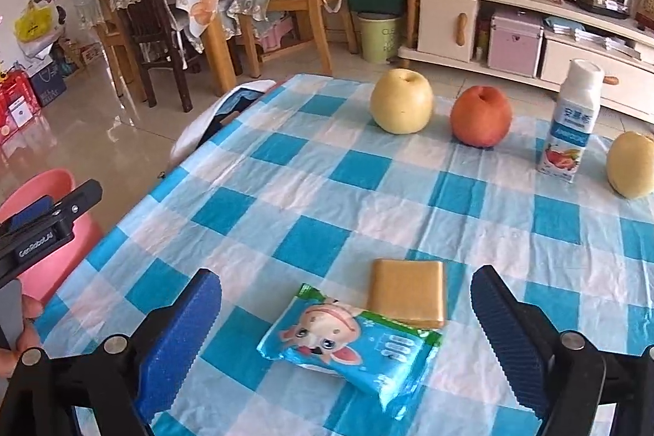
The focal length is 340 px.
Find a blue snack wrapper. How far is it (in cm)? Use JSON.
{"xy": [353, 340], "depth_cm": 21.7}
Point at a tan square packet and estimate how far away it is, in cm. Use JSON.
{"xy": [406, 293], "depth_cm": 25.7}
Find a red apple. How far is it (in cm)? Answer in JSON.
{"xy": [481, 116], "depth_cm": 36.5}
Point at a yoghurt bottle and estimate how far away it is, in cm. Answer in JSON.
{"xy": [572, 129], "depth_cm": 30.5}
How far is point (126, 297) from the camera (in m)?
0.268
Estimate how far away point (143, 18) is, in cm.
121.7
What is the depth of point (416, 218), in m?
0.325
